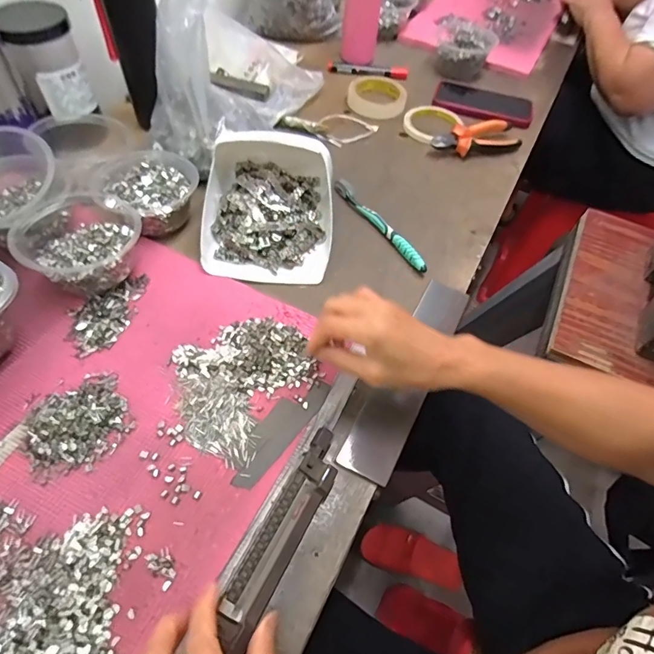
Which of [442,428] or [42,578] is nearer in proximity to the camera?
[42,578]

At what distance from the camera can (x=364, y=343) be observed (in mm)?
350

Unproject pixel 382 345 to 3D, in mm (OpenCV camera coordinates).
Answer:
(44, 15, 347)

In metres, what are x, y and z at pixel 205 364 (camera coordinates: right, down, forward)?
(-0.119, 0.036, 0.427)

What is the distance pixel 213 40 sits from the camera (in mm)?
728

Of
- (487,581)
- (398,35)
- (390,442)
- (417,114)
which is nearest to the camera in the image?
(390,442)

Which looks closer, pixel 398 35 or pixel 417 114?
pixel 417 114

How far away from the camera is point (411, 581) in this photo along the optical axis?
37.53 inches

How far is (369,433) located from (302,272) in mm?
205

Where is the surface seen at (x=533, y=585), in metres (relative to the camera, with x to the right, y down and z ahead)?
(0.236, 0.296, 0.501)

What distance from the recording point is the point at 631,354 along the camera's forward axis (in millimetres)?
528

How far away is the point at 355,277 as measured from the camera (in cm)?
52.5

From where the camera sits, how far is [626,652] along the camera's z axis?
27.1 cm

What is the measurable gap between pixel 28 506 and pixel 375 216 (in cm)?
47.2

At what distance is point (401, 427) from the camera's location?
16.55 inches

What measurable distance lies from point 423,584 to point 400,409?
717 millimetres

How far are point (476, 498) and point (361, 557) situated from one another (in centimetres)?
53.3

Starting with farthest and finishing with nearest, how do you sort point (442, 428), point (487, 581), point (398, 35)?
point (398, 35) > point (442, 428) > point (487, 581)

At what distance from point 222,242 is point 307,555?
13.51 inches

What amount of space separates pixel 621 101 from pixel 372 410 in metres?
0.842

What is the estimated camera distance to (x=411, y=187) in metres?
0.618

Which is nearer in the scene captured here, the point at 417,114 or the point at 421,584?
the point at 417,114

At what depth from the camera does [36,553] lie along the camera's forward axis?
330mm
